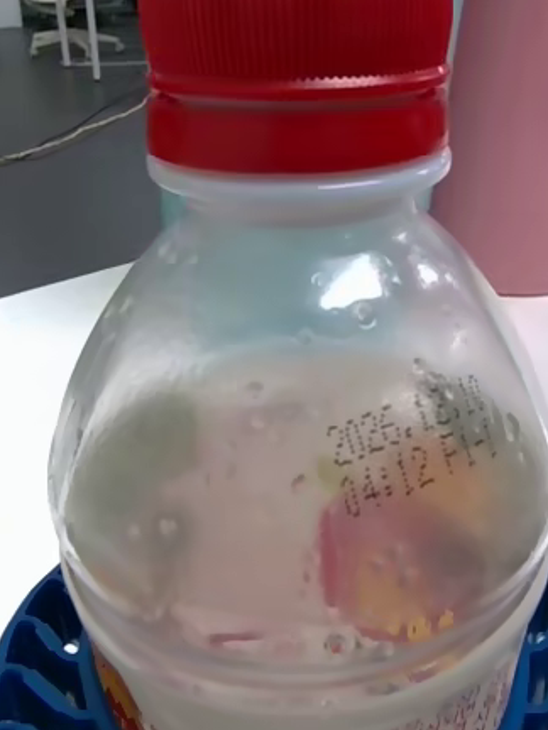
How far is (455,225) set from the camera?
0.41 metres

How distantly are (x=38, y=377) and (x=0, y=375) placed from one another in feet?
0.06

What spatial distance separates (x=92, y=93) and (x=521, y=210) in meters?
4.35

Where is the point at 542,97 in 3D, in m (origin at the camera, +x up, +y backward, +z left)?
(0.148, -0.348, -0.148)

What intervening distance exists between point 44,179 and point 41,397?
116.35 inches

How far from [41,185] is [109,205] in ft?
1.38

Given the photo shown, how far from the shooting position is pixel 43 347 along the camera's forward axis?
14.58 inches

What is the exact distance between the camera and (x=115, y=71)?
475.3 cm

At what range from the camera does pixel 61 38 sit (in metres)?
4.61

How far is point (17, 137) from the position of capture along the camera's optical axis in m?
3.45

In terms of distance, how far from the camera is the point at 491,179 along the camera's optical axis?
38.3 cm

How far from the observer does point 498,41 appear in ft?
1.11

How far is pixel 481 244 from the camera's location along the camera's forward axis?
409 mm

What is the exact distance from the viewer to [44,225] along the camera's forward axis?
2578mm

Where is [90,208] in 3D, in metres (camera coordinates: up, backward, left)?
(0.643, -2.720, 0.749)

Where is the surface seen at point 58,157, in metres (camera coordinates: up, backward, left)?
(1.023, -3.259, 1.059)
